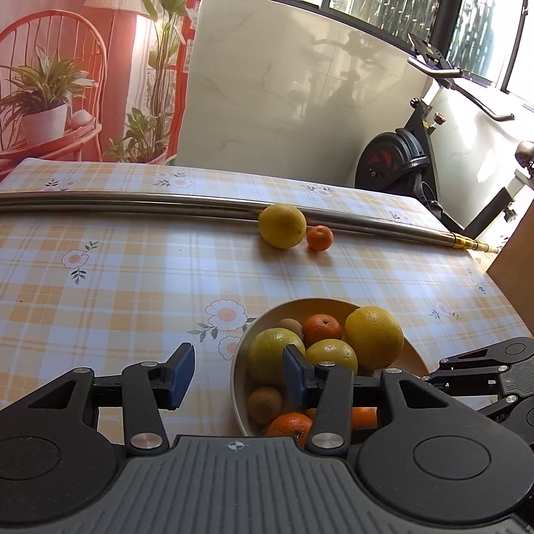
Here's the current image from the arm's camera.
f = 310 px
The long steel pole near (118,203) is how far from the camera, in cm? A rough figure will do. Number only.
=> 37
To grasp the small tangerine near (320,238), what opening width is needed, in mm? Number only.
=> 37
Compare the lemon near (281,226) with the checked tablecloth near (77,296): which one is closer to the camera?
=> checked tablecloth
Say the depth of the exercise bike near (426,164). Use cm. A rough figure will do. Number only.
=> 103
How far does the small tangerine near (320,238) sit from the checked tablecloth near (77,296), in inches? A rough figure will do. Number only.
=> 12
